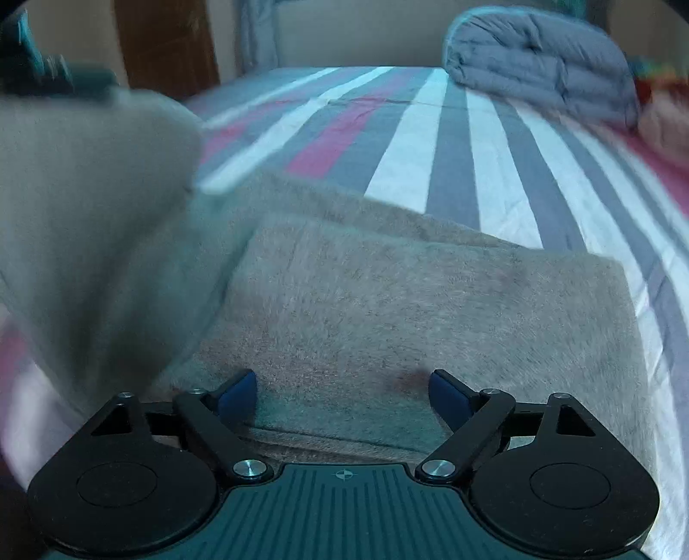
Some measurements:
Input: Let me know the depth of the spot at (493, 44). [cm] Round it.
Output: 51 cm
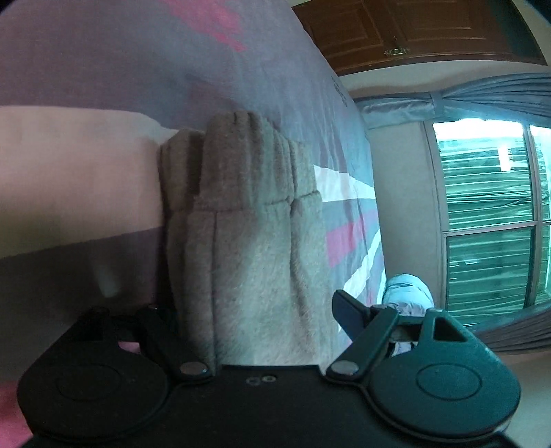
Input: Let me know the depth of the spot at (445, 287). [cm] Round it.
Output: 140 cm
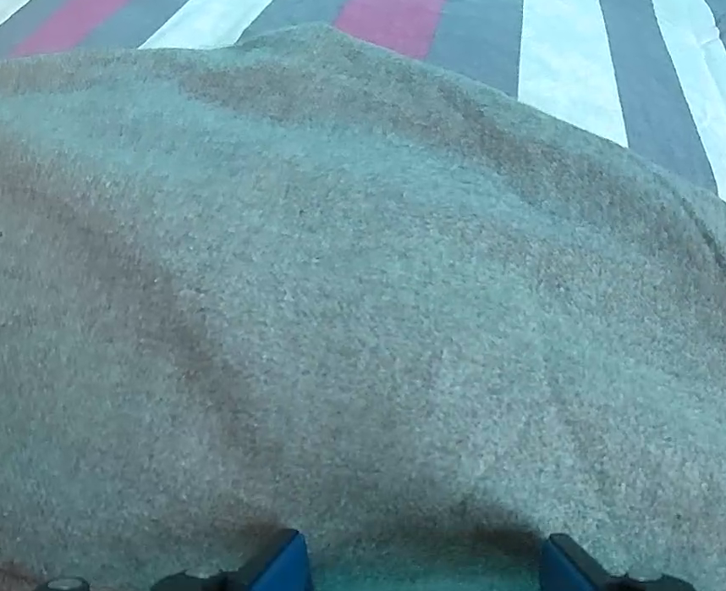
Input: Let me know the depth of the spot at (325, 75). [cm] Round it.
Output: 24 cm
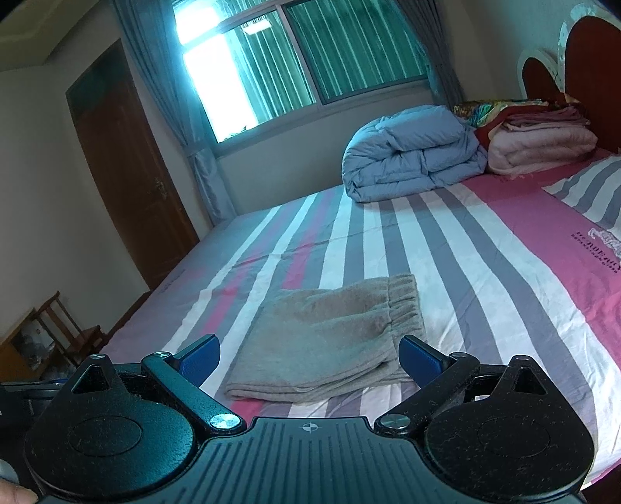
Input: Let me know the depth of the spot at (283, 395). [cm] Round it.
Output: 36 cm
